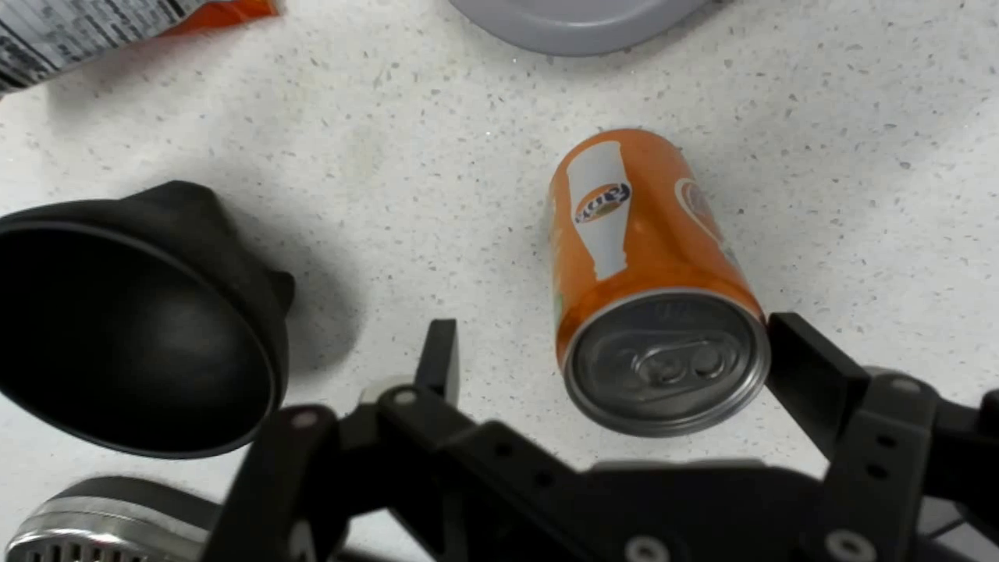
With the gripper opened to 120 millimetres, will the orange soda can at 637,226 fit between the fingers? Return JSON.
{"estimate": true}

